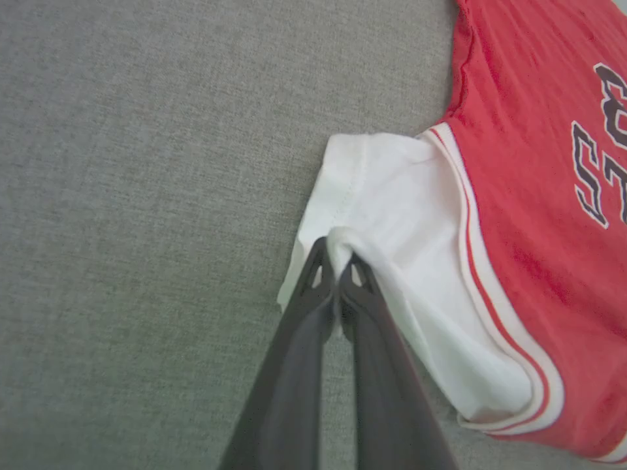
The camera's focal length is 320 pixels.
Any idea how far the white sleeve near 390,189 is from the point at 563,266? about 10.1 centimetres
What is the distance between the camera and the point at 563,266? about 15.4 centimetres
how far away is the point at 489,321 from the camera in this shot about 13.6 centimetres
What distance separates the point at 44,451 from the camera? about 9.9 centimetres
